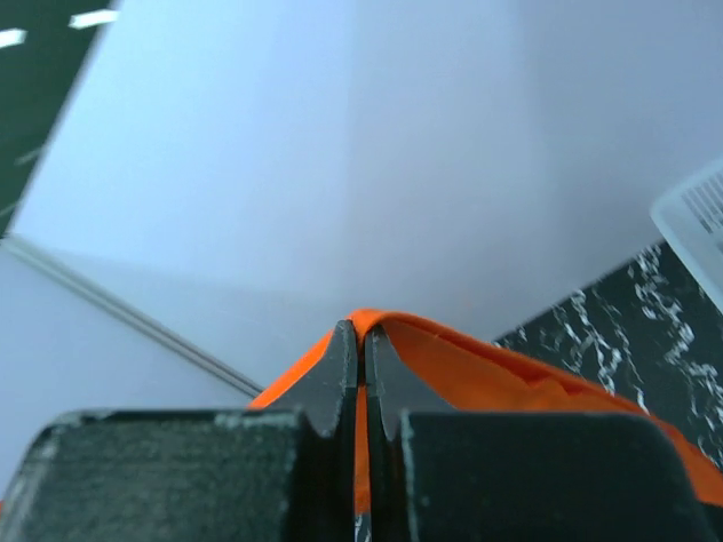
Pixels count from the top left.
Depth estimate for the surface at column 147, row 32, please.
A) 67.8 cm
B) 36.1 cm
A

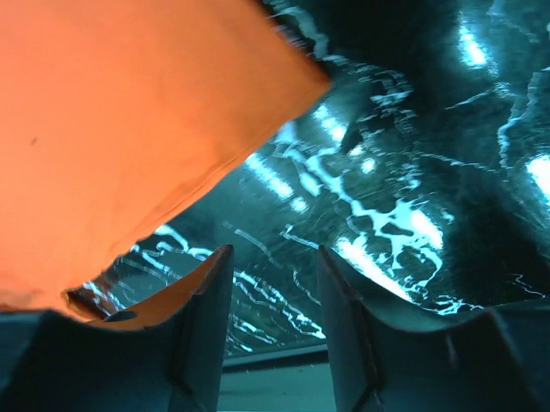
Depth estimate for the surface at column 324, row 187, please.
A) 37.4 cm
B) 17.8 cm
B

